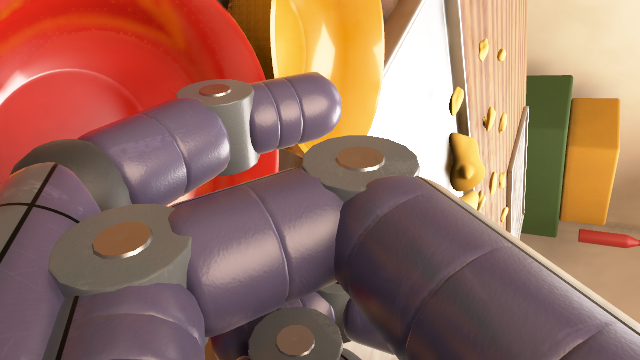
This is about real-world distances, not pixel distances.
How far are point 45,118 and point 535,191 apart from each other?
261.1 cm

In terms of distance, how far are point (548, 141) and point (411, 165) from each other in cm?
237.8

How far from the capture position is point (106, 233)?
0.07 m

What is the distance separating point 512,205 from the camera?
1.47 metres

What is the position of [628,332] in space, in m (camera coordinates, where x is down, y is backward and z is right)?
(0.016, -0.049, 0.033)

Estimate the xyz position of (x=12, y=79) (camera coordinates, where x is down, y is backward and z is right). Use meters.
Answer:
(-0.028, -0.131, -0.087)

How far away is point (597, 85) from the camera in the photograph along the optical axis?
2453 mm

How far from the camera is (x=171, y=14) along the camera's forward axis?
0.492 ft

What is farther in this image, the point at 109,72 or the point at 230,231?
the point at 109,72

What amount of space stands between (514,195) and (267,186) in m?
1.56

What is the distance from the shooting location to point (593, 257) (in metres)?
2.97

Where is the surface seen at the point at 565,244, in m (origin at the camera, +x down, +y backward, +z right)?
(0.429, -3.088, 1.634)

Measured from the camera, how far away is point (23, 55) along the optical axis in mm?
131

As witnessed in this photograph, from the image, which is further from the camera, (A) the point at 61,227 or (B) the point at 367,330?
(B) the point at 367,330

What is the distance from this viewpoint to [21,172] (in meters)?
0.08

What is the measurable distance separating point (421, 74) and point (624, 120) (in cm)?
258.8

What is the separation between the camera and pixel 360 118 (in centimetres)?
27.3

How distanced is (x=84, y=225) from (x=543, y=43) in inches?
107.22

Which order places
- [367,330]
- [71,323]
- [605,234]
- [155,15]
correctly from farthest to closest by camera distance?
1. [605,234]
2. [155,15]
3. [367,330]
4. [71,323]

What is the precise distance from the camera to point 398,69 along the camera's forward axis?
1.358 feet

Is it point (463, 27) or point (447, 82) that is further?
point (463, 27)

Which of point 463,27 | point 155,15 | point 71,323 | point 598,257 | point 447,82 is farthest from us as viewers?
point 598,257

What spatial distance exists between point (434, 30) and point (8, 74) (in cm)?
44.9
